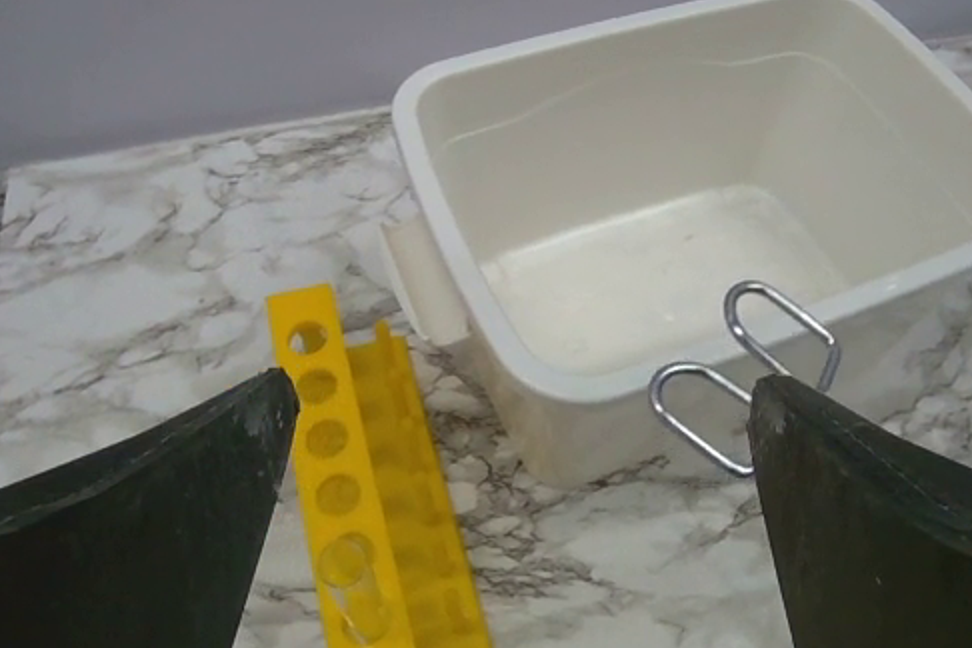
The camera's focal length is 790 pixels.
How far off are the gripper fingertips from the white bin near x=621, y=169, in metres?
0.429 m

The gripper must shift which way to line up with the yellow holed tube rack near x=429, y=593, left or right?
Left

